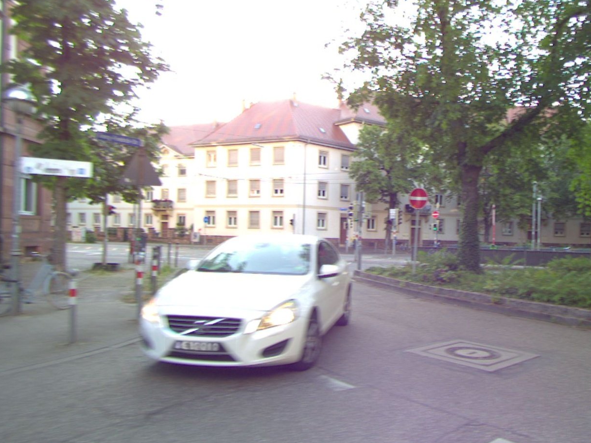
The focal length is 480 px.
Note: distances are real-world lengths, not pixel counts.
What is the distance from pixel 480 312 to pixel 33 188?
1827 centimetres

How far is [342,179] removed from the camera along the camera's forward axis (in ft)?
165

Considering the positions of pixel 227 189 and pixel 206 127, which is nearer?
pixel 227 189

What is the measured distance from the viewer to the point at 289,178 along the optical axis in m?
46.6

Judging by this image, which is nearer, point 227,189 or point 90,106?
point 90,106

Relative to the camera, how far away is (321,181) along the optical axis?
4871cm

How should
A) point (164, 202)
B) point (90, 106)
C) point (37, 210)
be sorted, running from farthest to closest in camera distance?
1. point (164, 202)
2. point (37, 210)
3. point (90, 106)

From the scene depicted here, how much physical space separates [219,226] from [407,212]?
813 inches

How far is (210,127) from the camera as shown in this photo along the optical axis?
52.4m

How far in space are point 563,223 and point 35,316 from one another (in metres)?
59.8

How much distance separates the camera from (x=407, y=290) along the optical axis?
1276cm

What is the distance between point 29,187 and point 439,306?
17.4m

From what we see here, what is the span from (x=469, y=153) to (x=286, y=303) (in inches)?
391

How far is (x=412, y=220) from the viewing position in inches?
2189

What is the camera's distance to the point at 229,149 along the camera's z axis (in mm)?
50205

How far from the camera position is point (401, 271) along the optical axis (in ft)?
46.4

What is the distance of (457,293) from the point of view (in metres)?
11.0

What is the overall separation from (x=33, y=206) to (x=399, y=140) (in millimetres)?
14734

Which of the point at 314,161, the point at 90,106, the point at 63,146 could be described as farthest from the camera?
the point at 314,161

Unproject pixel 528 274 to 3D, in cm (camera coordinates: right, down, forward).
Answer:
(551, 119, 1076)

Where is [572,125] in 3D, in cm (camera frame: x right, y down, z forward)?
(744, -248, 1215)

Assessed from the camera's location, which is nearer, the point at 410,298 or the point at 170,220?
the point at 410,298

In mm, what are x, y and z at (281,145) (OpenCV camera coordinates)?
(-1245, -7091, 47187)
